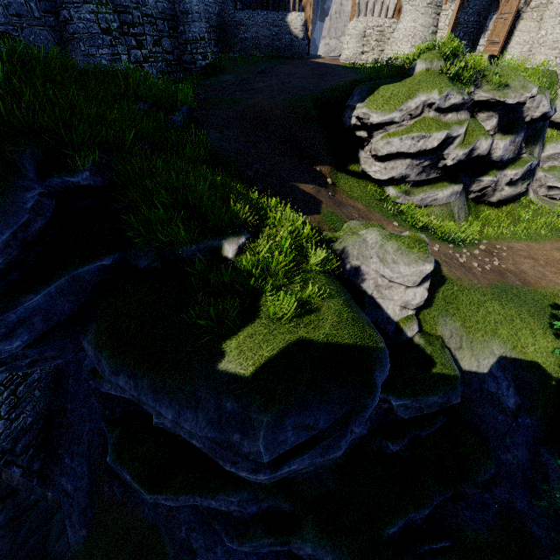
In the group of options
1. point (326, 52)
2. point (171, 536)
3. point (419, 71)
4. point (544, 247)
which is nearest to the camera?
point (171, 536)

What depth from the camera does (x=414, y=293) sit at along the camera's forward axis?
9000 millimetres

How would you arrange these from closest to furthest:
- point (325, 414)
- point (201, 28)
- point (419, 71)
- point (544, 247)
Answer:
point (325, 414) < point (419, 71) < point (544, 247) < point (201, 28)

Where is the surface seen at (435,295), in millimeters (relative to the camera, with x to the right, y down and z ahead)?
(5967, 588, 10758)

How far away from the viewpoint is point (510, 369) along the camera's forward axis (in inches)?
420

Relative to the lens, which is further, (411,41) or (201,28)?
(411,41)

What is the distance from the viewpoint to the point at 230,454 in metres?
4.71

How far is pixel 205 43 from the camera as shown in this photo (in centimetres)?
2028

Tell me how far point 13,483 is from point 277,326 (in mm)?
4359

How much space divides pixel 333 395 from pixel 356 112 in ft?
46.1

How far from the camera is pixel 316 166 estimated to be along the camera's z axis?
14273 mm

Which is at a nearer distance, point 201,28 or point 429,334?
point 429,334

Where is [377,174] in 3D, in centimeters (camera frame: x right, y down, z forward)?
(525, -568, 1508)

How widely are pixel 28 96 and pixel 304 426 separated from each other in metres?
9.86

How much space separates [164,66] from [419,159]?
17282mm

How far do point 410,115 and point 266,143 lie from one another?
7038 millimetres

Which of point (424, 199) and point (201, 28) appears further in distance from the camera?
point (201, 28)

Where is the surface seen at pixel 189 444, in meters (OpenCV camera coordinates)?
(-2.91, 5.26, 8.98)

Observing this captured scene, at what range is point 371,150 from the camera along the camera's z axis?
570 inches

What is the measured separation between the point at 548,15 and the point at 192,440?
106 feet

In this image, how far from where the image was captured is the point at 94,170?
22.1 ft

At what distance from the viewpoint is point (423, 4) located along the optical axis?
20109 mm

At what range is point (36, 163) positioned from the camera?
615cm
